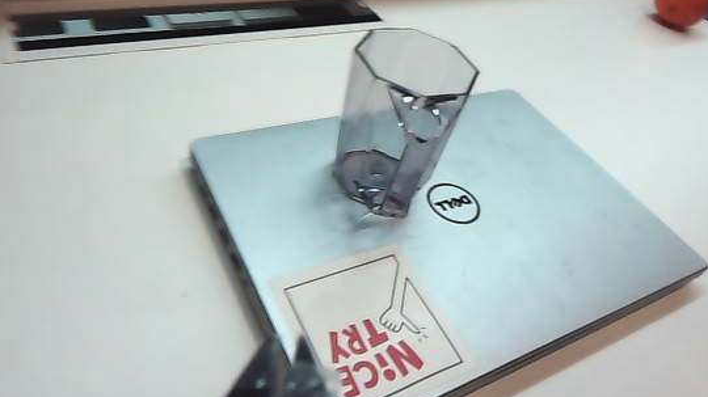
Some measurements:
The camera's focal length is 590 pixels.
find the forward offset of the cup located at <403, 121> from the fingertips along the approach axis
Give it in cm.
About 24.3 cm along the axis.
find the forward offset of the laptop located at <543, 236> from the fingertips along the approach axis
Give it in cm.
About 26.9 cm along the axis.
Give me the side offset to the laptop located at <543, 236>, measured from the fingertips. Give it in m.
For the laptop located at <543, 236>: 0.148 m right.
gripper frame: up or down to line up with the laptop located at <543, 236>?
To aim directly at the laptop located at <543, 236>, the end effector must shift, in its own frame, down.
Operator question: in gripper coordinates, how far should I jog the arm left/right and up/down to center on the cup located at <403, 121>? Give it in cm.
The in-plane displacement from the gripper axis to the cup located at <403, 121> amounts to 4.1 cm right and 9.1 cm down.
